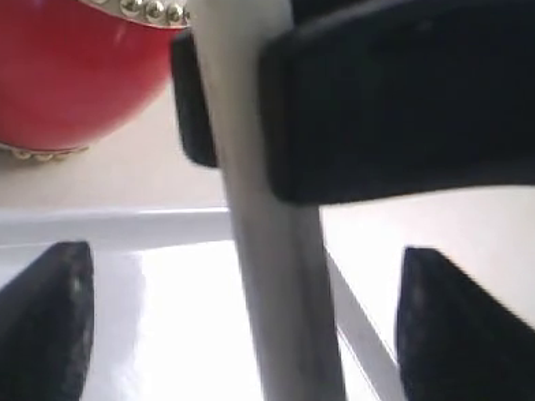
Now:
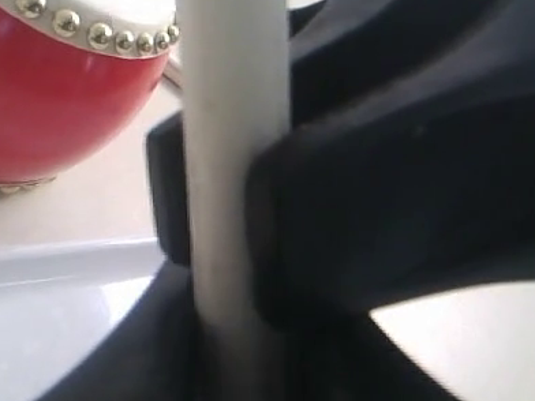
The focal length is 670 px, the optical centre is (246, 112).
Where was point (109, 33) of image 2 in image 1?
[140, 1]
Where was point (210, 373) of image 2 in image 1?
moved
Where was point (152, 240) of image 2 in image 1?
[179, 212]
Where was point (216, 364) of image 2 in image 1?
moved
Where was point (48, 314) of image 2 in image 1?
hidden
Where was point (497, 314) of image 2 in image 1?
[526, 305]
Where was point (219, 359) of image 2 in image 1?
moved
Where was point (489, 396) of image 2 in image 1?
hidden
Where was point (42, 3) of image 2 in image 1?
out of view
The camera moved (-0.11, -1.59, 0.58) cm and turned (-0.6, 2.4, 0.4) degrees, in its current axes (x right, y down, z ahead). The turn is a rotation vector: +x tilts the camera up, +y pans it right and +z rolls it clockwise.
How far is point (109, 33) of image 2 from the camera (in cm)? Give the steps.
In image 1: (140, 1)
Lens distortion: small
With the camera's turn undone = (140, 1) rotated by (0.6, -2.4, -0.4) degrees = (110, -6)
Disparity in y = -6 - 33 = -39 px
Pixels from centre = -6 - 112 = -118 px
Depth = (focal length * move down - pixels from centre * move ahead) / disparity = (670 * (-1.59) - (-118) * 0.58) / (-39) = (-1065.3 - (-68.44)) / (-39) = -996.86 / (-39) = 25.6 cm
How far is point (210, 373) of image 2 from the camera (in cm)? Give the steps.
In image 1: it moved, so can't triangulate
Depth by eye: about 8.9 cm
